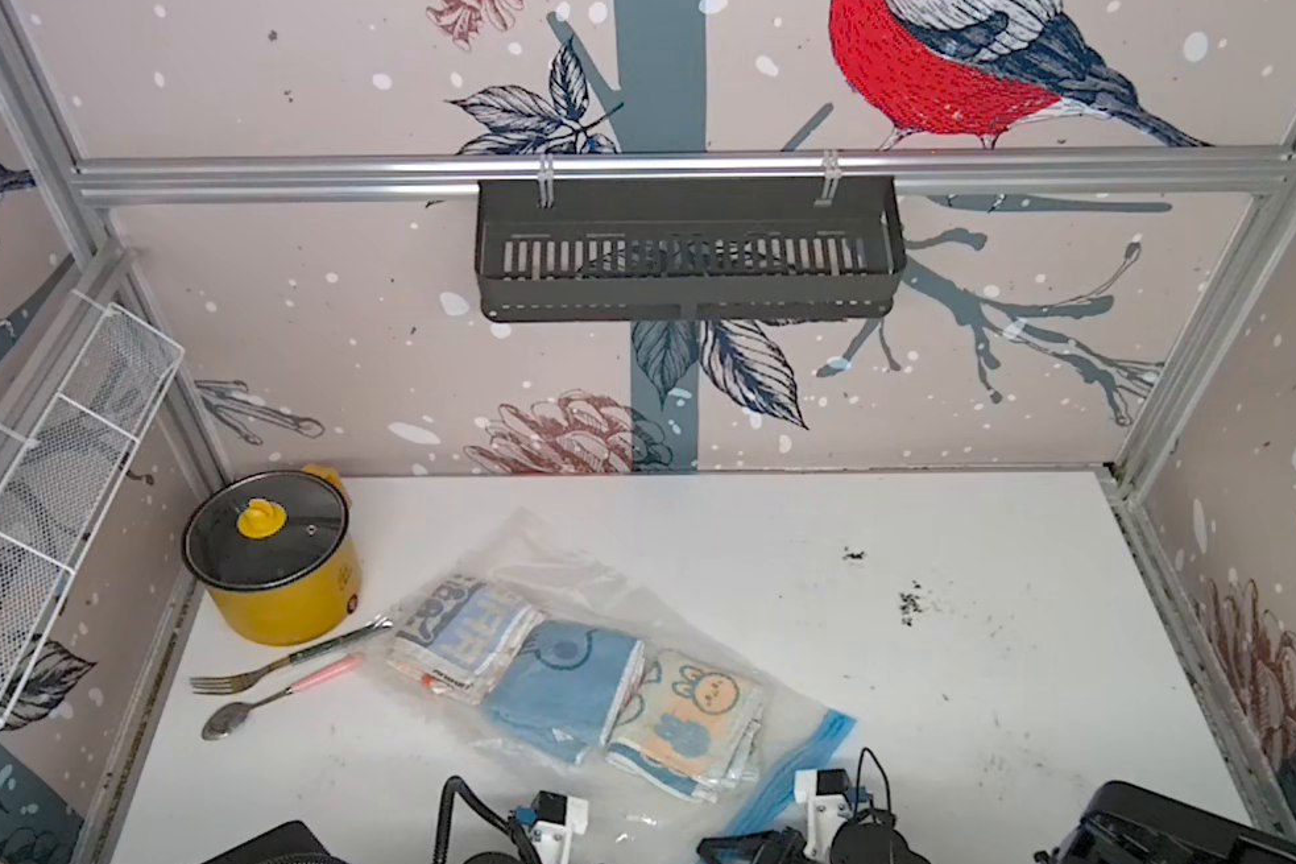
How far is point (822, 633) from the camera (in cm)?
108.4
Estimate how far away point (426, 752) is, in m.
0.989
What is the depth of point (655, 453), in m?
1.256
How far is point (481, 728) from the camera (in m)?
0.989
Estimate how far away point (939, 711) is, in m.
1.013
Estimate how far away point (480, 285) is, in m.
0.897
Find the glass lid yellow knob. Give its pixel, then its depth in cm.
(248, 530), 100.4 cm
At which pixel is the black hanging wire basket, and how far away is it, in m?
(553, 249), 0.950 m
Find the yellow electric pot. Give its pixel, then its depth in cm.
(273, 549), 109.0 cm
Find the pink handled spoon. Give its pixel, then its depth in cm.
(226, 719), 101.4 cm
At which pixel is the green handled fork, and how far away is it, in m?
(202, 681), 1.034 m
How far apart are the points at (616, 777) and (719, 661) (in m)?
0.187
